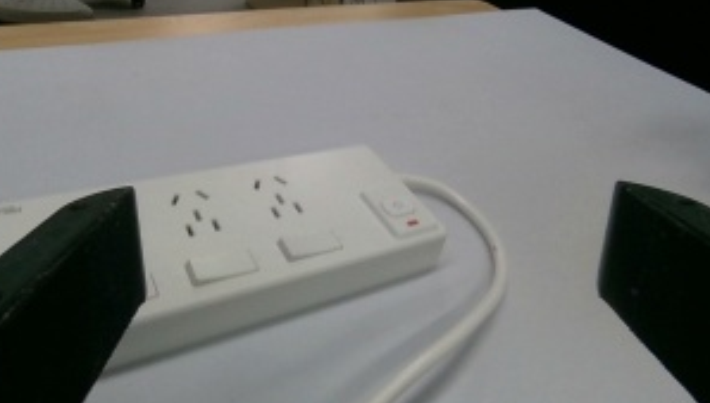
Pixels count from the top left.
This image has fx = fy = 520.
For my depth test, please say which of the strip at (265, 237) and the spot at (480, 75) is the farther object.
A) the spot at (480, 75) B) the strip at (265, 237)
A) the spot at (480, 75)
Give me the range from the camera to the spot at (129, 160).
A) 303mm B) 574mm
A) 303mm
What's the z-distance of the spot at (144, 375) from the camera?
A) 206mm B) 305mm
A) 206mm
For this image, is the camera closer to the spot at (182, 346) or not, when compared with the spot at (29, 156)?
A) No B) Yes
B) Yes
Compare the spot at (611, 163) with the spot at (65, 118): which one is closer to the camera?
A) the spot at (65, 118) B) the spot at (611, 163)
A) the spot at (65, 118)
